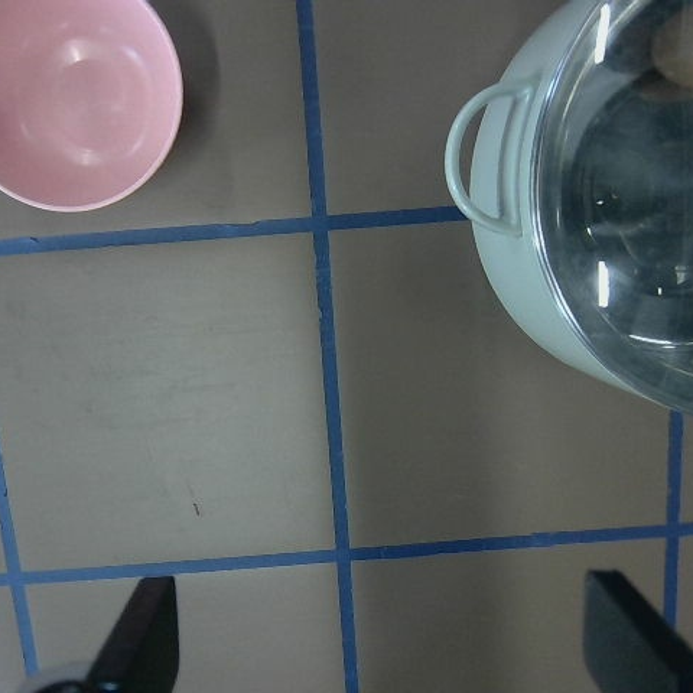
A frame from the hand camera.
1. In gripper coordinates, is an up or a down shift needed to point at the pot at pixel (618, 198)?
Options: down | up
up
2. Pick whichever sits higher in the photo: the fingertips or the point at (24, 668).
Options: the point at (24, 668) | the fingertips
the fingertips
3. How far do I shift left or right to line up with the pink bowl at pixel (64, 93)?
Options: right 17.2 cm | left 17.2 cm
left 17.2 cm
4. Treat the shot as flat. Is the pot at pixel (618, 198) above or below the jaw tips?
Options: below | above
above
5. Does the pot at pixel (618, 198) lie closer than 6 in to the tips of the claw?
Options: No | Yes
No
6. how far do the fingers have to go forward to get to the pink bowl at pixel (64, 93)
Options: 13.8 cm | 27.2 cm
27.2 cm
